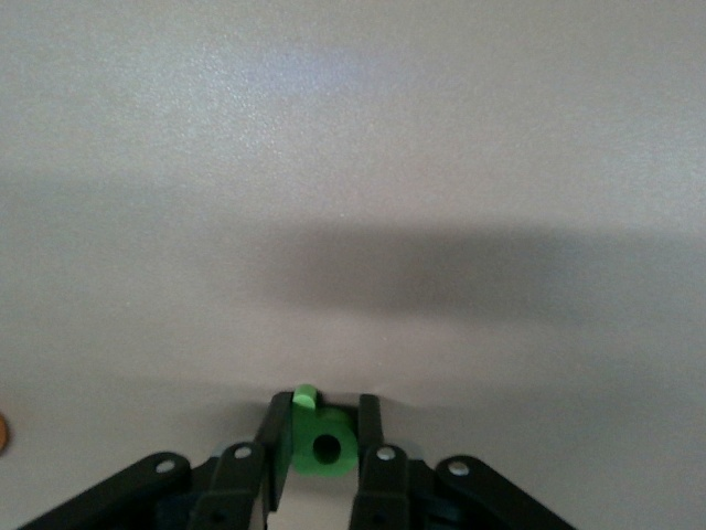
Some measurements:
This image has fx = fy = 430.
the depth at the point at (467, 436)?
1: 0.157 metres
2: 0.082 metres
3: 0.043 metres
1
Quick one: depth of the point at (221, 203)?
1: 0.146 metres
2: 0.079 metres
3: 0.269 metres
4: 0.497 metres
1
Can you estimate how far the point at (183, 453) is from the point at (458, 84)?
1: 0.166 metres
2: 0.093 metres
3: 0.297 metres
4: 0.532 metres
1
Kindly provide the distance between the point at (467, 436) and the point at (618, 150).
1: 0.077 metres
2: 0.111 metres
2
